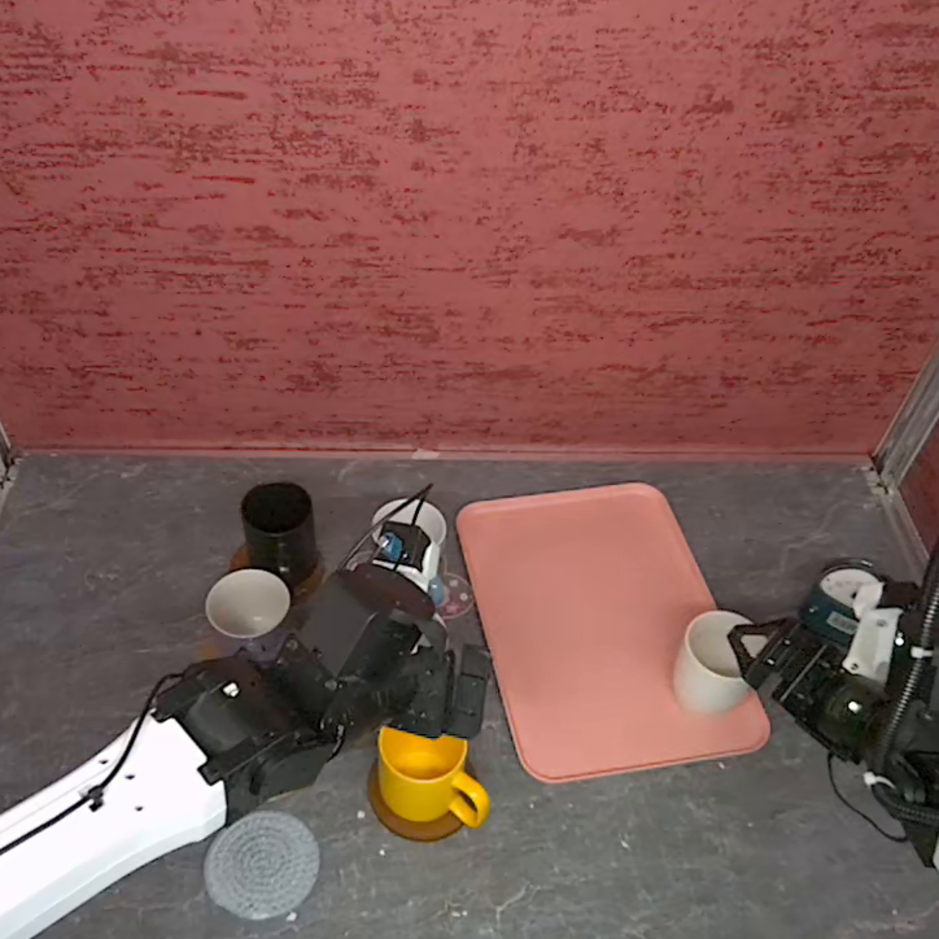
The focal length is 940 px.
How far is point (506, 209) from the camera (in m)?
0.98
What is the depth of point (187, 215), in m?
0.99
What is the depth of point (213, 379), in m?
1.17
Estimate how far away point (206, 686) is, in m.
0.54
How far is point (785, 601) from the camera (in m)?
1.10
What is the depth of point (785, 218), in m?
0.99
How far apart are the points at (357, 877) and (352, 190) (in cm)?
68.9
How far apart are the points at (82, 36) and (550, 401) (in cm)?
65.2
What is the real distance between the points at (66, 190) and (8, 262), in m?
0.13
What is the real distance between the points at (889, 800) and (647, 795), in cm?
35.2
